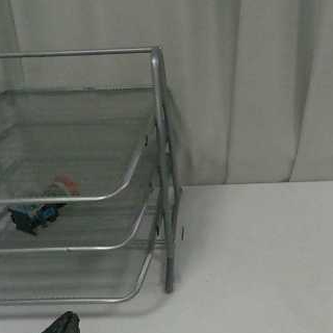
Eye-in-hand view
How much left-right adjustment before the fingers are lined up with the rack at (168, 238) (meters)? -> left: 0.047
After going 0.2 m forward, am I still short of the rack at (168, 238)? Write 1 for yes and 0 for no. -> 1
